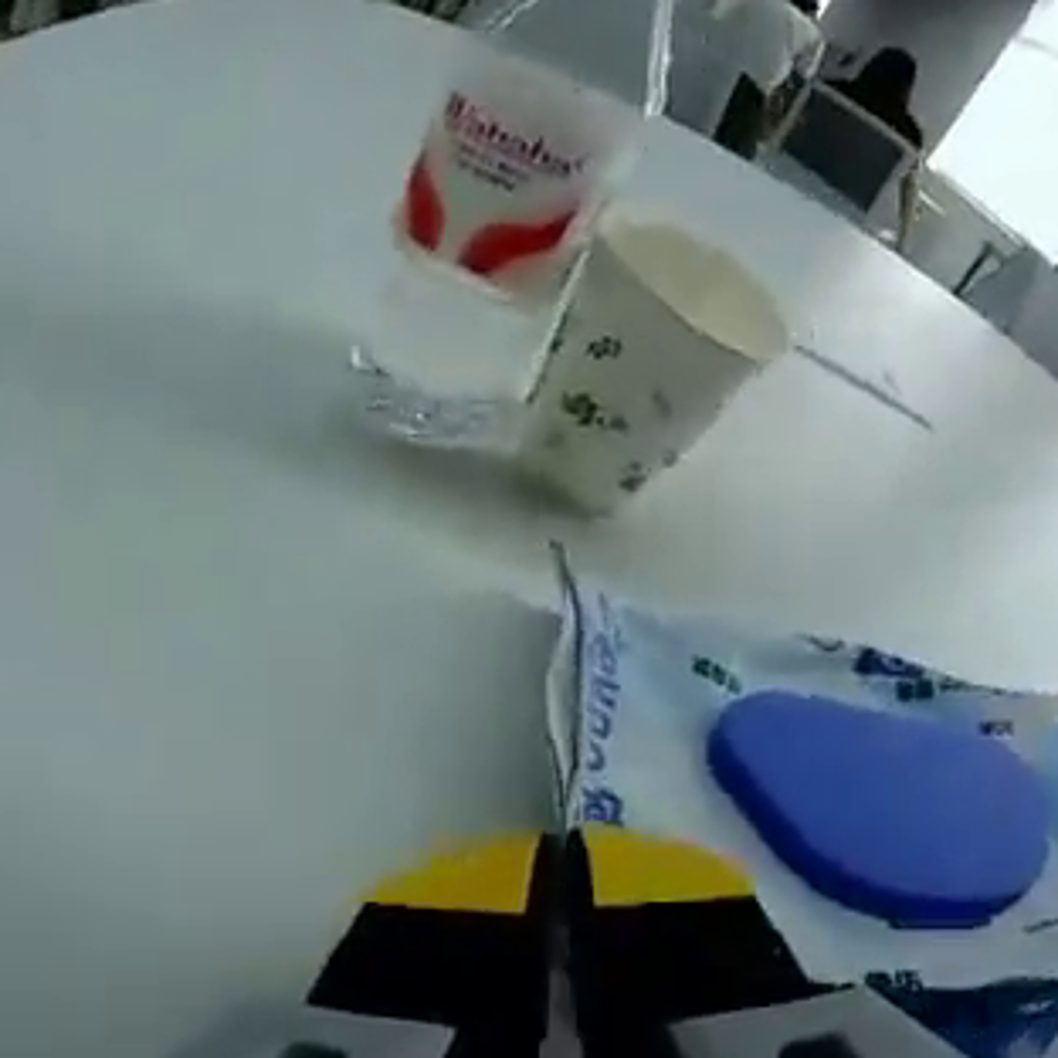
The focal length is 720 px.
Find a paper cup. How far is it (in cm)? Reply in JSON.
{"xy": [662, 334], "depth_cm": 18.9}
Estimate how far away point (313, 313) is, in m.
0.251
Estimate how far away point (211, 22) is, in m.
0.468
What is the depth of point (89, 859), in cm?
10.8
